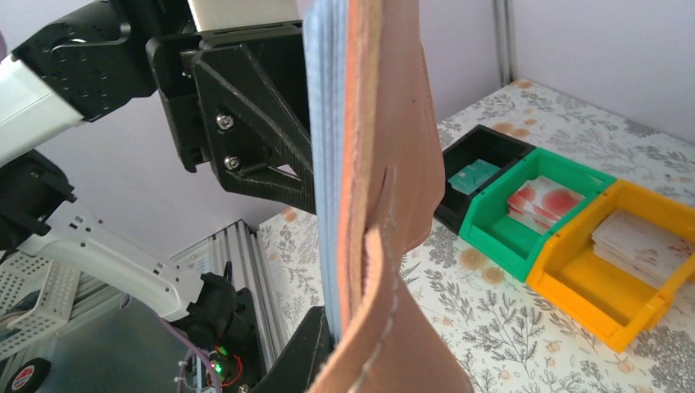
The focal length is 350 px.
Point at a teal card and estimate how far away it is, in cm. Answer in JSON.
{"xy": [469, 174], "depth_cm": 64.1}
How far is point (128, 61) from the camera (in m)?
0.216
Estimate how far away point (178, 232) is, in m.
0.790
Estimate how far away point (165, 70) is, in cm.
14.9
